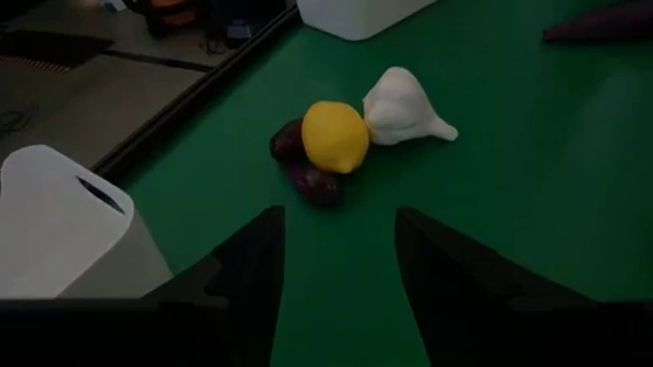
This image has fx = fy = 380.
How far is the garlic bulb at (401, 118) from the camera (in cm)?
28.8
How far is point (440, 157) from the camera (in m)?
0.296
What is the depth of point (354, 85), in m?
0.387
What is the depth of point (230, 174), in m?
0.325
